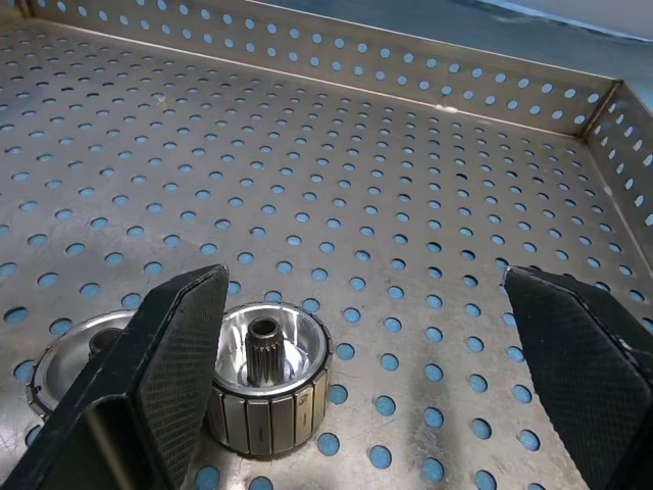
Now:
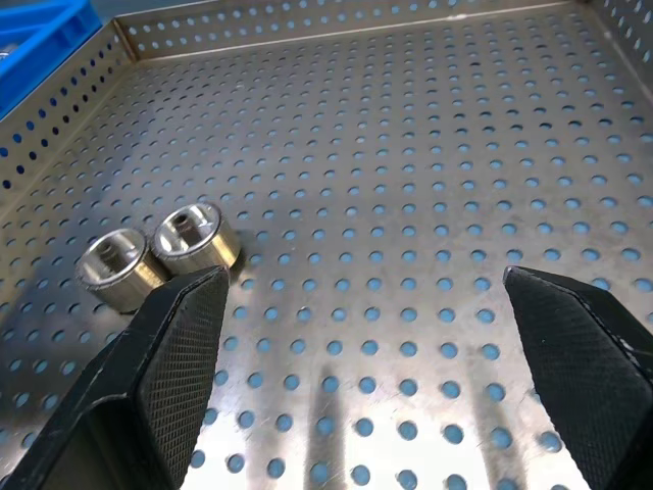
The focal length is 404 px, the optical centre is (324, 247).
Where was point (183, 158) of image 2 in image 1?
[20, 183]
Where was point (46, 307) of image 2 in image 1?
out of view
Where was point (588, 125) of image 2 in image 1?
hidden
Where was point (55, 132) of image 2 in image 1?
out of view
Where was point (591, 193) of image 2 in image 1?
hidden
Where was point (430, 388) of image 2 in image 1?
out of view
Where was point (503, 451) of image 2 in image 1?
out of view
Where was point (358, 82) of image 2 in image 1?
[314, 150]
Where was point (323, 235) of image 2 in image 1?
hidden
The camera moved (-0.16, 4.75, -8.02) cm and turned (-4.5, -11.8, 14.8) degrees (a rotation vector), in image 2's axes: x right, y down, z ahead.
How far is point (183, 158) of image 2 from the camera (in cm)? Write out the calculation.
Match in image 1: (20, 183)
Lens distortion: small
With the camera's turn undone = (20, 183) rotated by (4.5, 11.8, -14.8) degrees = (123, 221)
Shift in y = 221 − 158 = 63 px
Pixels from centre = 221 − 247 = -26 px
Depth = (focal length × move down − pixels from centre × move ahead) / shift = (404 × 4.75 − (-26) × (-8.02)) / 63 = (1919 − 208.52) / 63 = 1710.48 / 63 = 27.2 cm
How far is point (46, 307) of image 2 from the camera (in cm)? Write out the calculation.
Match in image 1: out of view, so can't triangulate
Depth by eye ≈ 21.0 cm
